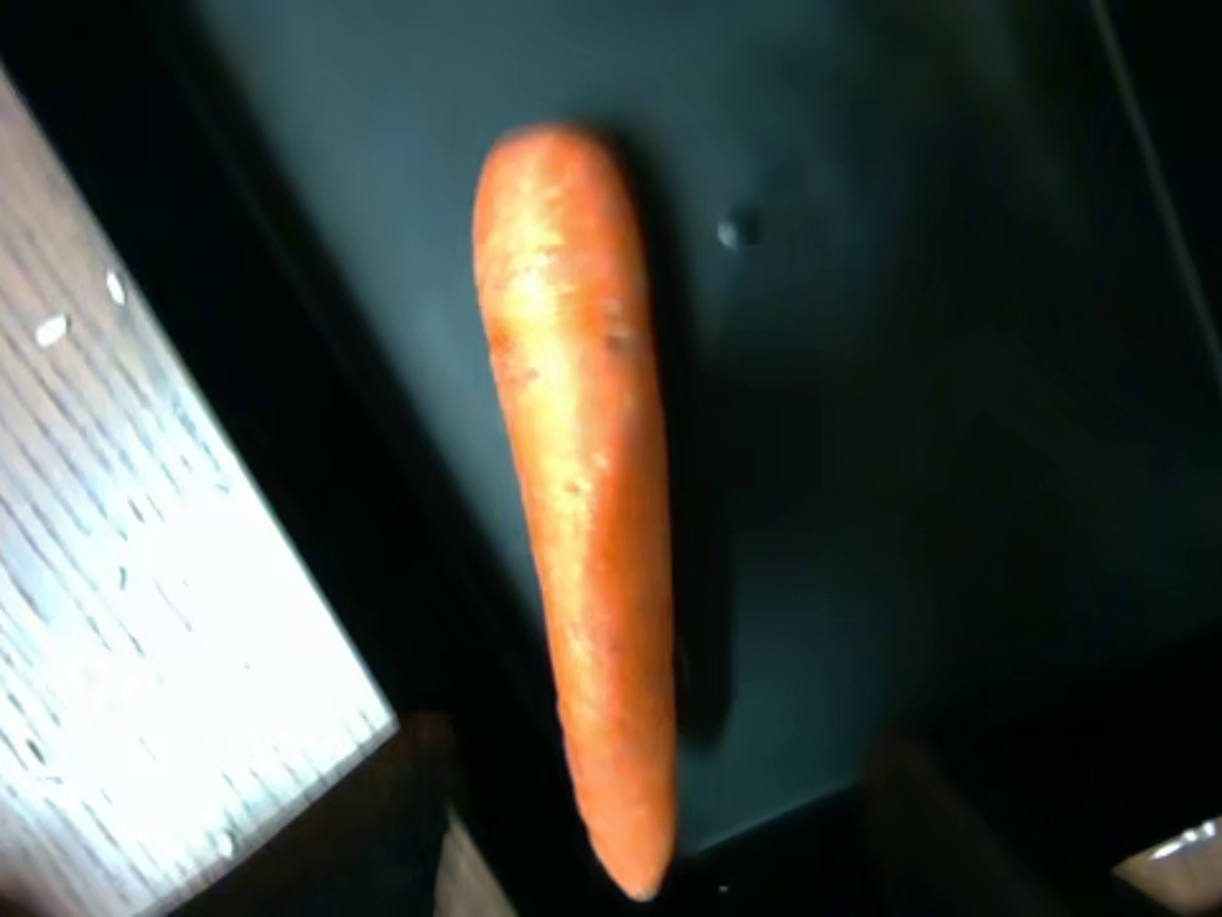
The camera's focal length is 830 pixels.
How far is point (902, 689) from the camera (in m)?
0.186
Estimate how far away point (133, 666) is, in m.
0.180
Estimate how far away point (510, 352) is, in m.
0.149
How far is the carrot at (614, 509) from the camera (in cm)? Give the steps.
Actual size ≈ 2.6 cm
Opposite edges: (529, 521), (665, 502)
Size in pixels = √((665 - 529)² + (521 - 502)²) = 137 px
Distance = focal length × actual size / size in pixels = 830 × 2.6 / 137 = 15.8 cm
